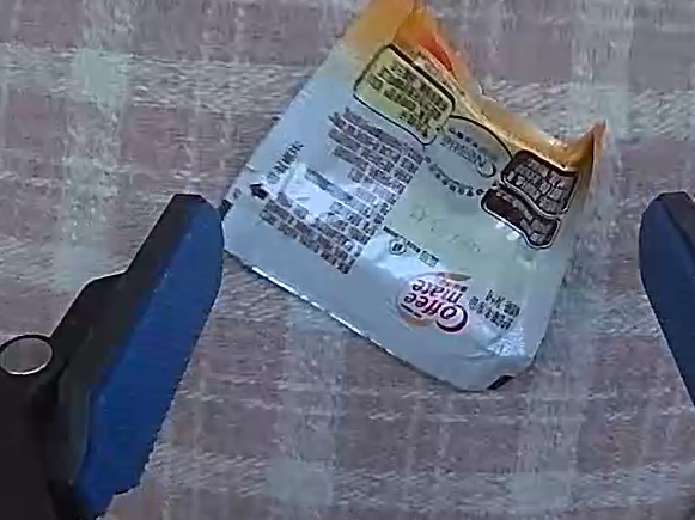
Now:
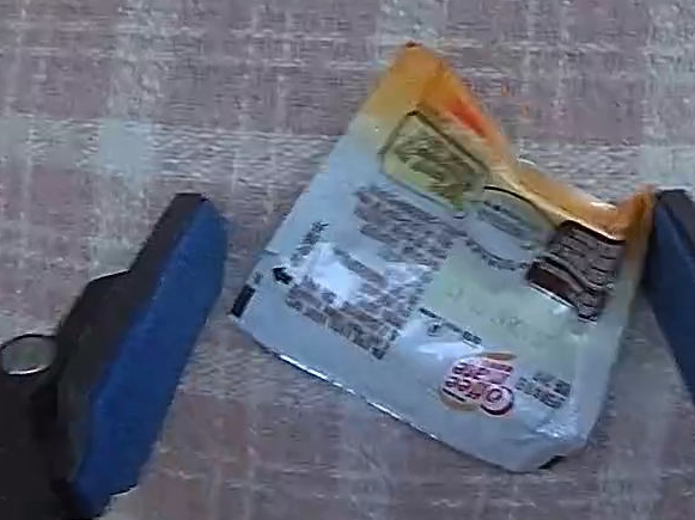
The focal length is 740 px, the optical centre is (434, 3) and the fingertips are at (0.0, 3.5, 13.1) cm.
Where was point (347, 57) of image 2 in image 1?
out of view
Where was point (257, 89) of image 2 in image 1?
[219, 22]
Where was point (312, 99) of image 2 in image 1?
[269, 32]
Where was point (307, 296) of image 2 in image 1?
[281, 211]
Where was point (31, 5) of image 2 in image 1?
out of view
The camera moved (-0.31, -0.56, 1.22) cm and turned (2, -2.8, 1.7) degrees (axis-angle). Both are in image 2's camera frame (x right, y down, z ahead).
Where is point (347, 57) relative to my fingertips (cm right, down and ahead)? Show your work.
Same point in image 1: out of view, so can't triangulate
Estimated depth ≈ 12.6 cm
Right of the camera = (x - centre x) · depth / focal length = (347 - 434) · 12.6 / 740 = -1.5 cm
Down from the camera = (y - centre y) · depth / focal length = (57 - 3) · 12.6 / 740 = 0.9 cm
Offset = (right, down, depth) - fingertips = (-1.5, 0.9, 12.6) - (0.0, 3.5, 13.1) = (-1.5, -2.6, -0.5) cm
Between the fingers? no
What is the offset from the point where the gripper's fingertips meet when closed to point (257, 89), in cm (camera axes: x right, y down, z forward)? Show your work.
Same point in image 1: (219, 22)
Lens distortion: small
Corrected for the turn = (219, 22) rotated by (-2, 2.8, -1.7) degrees = (258, 53)
Disparity in y = 53 - 89 = -36 px
Pixels from centre = 53 - 3 = 50 px
Depth = (focal length · move down - pixels from centre · move ahead) / disparity = (740 · (-0.56) - 50 · 1.22) / (-36) = (-414.4 - 61) / (-36) = -475.4 / (-36) = 13.2 cm
Right of the camera = (x - centre x) · depth / focal length = (257 - 434) · 13.2 / 740 = -3.2 cm
Down from the camera = (y - centre y) · depth / focal length = (89 - 3) · 13.2 / 740 = 1.5 cm
Offset = (right, down, depth) - fingertips = (-3.2, 1.5, 13.2) - (0.0, 3.5, 13.1) = (-3.2, -2.0, 0.1) cm
Between the fingers? maybe
